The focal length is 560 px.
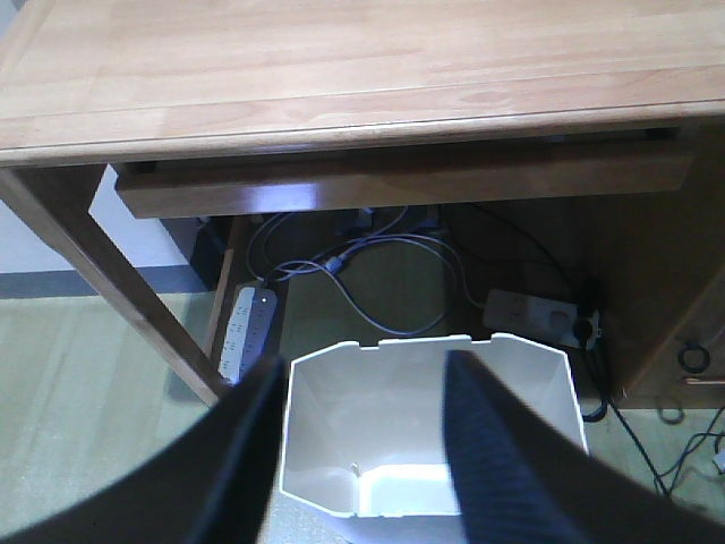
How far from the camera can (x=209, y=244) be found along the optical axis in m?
1.265

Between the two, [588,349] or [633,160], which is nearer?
[633,160]

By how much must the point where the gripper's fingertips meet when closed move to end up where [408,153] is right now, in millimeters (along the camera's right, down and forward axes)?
(41, -122, 398)

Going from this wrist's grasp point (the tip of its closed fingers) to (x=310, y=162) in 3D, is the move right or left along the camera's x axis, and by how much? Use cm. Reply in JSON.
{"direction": "left", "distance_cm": 5.1}

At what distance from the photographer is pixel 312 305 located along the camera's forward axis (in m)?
1.262

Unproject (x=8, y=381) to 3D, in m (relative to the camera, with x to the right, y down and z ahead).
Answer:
(-0.783, 0.283, 1.238)

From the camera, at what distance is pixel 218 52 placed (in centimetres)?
51.4

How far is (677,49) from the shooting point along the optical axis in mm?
479

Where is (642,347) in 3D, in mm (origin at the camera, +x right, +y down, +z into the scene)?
(444, 150, 900)

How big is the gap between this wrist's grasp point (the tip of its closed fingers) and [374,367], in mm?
570

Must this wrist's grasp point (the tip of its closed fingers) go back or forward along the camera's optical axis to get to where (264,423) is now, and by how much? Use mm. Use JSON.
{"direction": "back", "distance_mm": 25}

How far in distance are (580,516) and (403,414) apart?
748 mm

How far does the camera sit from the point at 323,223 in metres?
1.394

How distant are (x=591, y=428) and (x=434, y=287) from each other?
420 millimetres

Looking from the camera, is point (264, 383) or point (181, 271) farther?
point (181, 271)

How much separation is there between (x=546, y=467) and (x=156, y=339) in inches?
33.88

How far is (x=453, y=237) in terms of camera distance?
132.4cm

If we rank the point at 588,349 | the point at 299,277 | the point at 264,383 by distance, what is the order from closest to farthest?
1. the point at 264,383
2. the point at 588,349
3. the point at 299,277

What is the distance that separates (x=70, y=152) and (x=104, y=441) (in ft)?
2.806

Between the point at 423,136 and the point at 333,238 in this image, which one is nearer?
the point at 423,136

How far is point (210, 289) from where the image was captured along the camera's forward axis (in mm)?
1312

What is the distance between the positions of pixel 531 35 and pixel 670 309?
47.8 centimetres

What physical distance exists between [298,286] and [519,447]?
4.027 feet

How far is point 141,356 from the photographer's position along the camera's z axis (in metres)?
1.238

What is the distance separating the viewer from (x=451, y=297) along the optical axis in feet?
4.050

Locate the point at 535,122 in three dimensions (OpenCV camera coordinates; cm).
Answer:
(13.7, -10.4, 45.0)

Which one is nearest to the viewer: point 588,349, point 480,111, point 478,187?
point 480,111
